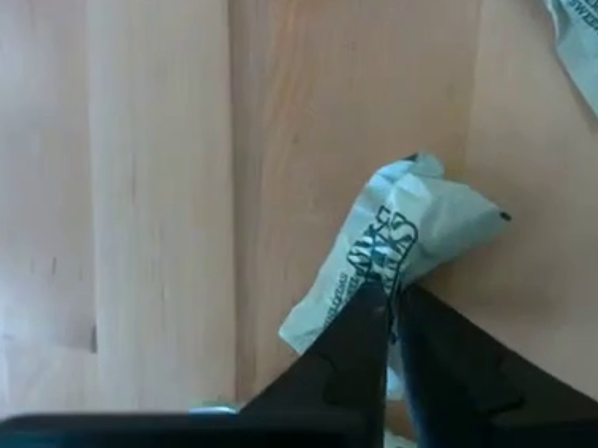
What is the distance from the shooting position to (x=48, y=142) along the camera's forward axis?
130mm

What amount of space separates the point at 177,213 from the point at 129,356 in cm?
4.1

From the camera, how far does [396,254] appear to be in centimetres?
10.0

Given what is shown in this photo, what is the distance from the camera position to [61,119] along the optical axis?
0.128 m

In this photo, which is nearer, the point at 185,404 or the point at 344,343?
the point at 344,343

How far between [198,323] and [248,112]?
0.172ft

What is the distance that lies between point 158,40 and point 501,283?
0.091m

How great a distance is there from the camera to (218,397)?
0.131 metres

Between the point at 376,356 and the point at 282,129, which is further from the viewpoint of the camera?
the point at 282,129

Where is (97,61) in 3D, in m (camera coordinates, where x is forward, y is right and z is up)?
(0.122, -0.046, 0.037)

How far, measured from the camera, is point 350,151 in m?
0.109

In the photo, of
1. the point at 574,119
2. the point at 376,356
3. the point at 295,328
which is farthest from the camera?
the point at 295,328

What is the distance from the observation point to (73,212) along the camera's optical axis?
132 mm

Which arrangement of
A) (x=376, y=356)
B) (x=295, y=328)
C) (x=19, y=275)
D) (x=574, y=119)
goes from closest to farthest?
1. (x=376, y=356)
2. (x=574, y=119)
3. (x=295, y=328)
4. (x=19, y=275)

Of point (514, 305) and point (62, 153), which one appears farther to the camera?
point (62, 153)

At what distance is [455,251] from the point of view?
10.0 centimetres

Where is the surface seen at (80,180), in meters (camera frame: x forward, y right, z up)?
(0.130, -0.053, 0.011)

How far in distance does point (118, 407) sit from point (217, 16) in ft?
0.334

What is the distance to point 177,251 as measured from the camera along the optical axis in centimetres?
12.6

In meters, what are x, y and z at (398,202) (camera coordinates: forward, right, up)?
(0.099, 0.019, 0.004)

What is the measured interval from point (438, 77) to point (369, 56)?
14 mm

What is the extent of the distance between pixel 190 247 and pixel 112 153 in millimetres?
29

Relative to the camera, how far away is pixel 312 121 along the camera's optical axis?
0.110m
